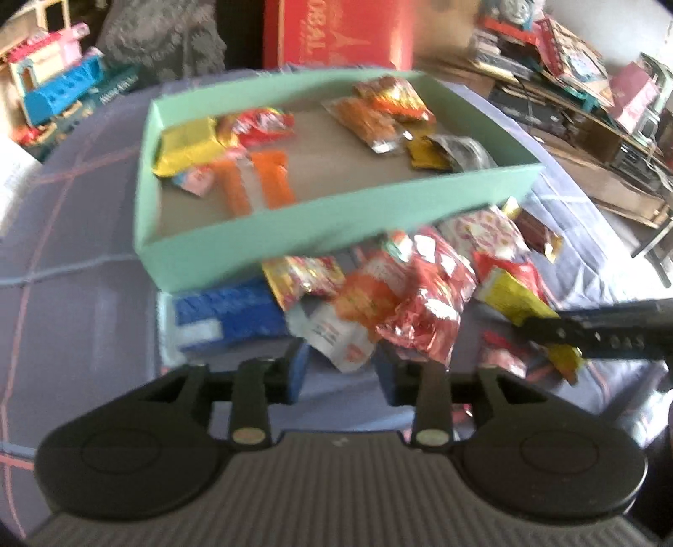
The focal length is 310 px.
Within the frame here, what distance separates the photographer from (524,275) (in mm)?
232

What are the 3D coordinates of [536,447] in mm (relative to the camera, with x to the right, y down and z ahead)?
(42, 37, 48)

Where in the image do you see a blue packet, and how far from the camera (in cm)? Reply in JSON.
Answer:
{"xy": [227, 316], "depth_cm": 18.7}

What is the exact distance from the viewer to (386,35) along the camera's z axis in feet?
1.834

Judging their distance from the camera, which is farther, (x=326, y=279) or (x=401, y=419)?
(x=326, y=279)

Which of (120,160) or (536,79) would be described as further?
(536,79)

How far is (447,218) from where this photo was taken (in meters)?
0.271

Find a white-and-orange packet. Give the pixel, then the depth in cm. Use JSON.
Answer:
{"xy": [336, 336], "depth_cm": 18.9}

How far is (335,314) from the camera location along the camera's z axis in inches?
7.64

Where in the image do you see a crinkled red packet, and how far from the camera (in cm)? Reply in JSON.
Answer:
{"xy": [425, 311], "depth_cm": 18.1}

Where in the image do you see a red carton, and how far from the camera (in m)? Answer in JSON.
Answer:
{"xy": [336, 30], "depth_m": 0.540}

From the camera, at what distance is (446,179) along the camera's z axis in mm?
225

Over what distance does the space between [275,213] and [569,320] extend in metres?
0.200

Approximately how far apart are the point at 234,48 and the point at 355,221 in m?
0.848

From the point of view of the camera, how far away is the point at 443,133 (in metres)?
0.376

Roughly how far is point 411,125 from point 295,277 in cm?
26.2

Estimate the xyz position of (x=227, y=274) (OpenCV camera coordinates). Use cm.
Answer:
(-7.8, 0.3, 20.8)

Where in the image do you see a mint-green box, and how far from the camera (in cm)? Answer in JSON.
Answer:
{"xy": [336, 219], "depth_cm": 21.2}

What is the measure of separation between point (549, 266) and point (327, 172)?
242 mm

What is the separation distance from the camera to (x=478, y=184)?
251 millimetres

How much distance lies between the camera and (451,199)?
251 mm
